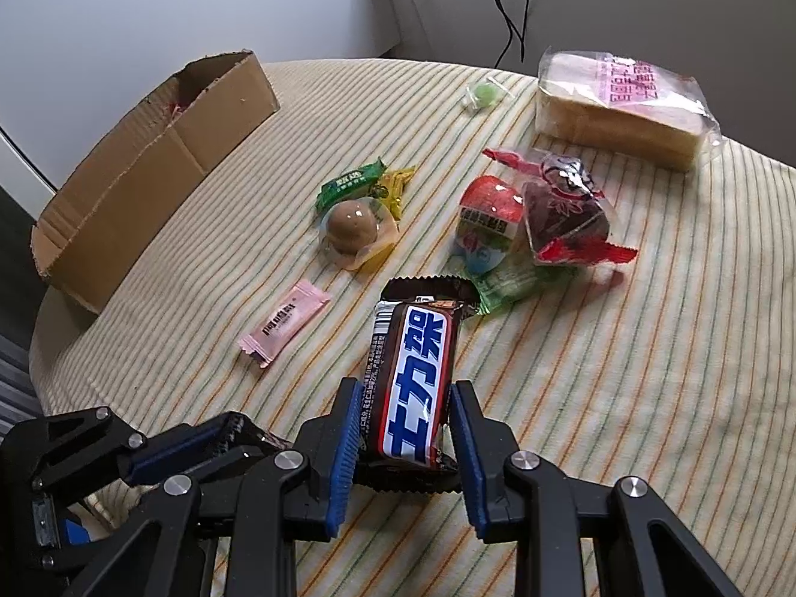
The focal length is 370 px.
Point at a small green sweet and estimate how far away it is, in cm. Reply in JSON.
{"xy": [482, 93], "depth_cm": 22.2}
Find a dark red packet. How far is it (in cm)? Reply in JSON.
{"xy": [564, 214], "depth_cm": 13.5}
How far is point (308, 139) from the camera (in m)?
0.254
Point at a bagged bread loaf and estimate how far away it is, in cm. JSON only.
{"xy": [620, 104], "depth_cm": 15.7}
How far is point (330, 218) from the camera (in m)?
0.184
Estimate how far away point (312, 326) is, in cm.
17.0
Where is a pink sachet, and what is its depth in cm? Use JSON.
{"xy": [285, 323], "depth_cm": 16.9}
